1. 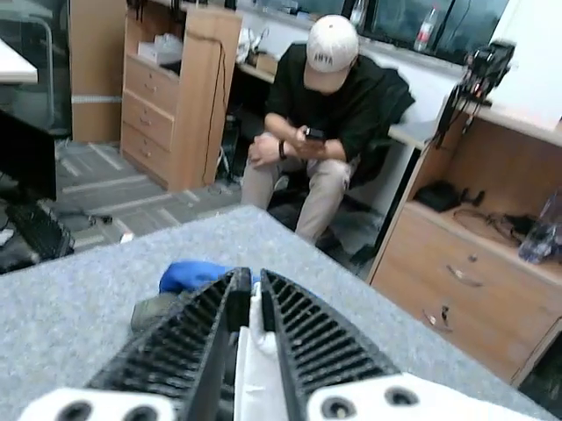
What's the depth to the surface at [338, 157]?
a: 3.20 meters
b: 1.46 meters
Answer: b: 1.46 meters
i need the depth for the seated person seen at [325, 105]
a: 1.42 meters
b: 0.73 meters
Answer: a: 1.42 meters
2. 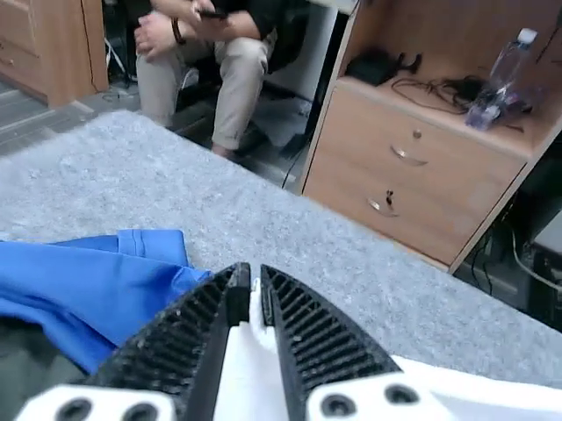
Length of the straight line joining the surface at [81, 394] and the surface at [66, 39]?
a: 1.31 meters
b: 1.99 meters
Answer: b: 1.99 meters
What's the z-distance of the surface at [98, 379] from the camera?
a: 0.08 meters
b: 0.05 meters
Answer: a: 0.08 meters
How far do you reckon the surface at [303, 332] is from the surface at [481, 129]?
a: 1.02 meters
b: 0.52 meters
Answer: a: 1.02 meters
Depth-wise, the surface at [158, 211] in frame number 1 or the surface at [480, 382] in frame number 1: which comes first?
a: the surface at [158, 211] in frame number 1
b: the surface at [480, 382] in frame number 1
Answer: b: the surface at [480, 382] in frame number 1
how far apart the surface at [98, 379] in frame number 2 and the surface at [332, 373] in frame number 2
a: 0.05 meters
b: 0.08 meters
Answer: a: 0.05 meters
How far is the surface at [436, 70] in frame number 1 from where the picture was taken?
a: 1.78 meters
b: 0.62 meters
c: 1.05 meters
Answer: a: 1.78 meters
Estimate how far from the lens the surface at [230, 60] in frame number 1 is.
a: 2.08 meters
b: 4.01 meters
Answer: a: 2.08 meters
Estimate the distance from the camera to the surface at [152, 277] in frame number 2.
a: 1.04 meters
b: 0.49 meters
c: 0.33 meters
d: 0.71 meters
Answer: c: 0.33 meters
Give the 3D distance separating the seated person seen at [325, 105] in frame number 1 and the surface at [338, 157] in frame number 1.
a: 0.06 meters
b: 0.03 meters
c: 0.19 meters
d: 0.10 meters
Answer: c: 0.19 meters
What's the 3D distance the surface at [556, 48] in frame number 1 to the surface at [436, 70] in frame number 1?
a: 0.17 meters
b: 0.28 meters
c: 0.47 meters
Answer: c: 0.47 meters
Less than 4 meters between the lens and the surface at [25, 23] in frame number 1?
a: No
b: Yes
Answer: b: Yes
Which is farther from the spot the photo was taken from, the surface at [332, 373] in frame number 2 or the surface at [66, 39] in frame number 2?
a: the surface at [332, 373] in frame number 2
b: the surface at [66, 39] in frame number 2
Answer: b: the surface at [66, 39] in frame number 2
